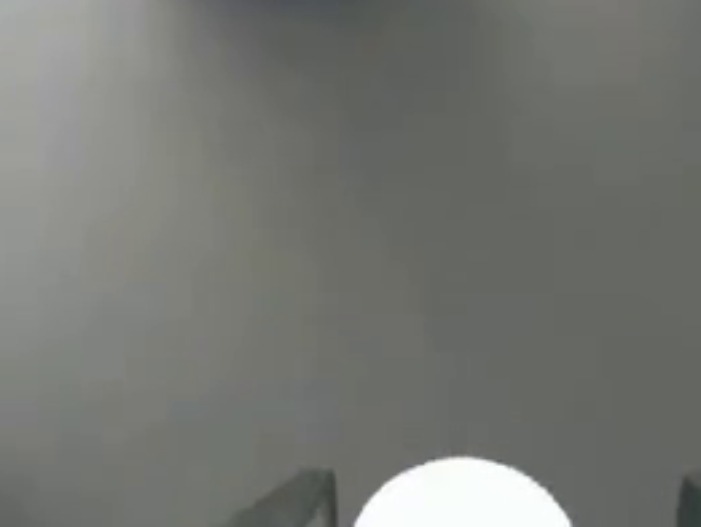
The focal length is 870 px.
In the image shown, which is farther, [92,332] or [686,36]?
[686,36]

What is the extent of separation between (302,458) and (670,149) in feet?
0.416

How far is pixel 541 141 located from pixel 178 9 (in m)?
0.123

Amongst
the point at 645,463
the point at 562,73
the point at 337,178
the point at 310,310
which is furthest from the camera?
the point at 562,73

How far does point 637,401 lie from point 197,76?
6.08 inches

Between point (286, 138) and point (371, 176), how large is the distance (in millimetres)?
27

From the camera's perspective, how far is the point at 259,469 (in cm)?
17.0

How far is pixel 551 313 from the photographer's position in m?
0.191

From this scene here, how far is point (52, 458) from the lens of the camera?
0.574ft

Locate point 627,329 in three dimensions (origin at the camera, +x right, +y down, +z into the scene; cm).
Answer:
(6.1, 1.4, 18.6)

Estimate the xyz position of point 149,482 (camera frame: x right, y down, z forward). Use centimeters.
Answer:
(-3.9, 4.3, 17.0)

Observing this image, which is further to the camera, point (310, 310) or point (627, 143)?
point (627, 143)

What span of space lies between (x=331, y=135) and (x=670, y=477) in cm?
12.5

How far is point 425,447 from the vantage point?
170mm

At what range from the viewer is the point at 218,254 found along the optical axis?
21.0 centimetres

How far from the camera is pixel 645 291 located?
0.193 metres

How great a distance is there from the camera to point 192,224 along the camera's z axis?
0.217 meters

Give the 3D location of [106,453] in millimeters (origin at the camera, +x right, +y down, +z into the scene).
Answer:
(-48, 38, 175)

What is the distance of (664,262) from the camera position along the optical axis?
198mm

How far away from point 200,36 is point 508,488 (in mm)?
201

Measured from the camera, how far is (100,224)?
0.219 m

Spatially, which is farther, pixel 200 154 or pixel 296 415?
pixel 200 154

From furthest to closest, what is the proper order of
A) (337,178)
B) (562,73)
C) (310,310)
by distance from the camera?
(562,73), (337,178), (310,310)
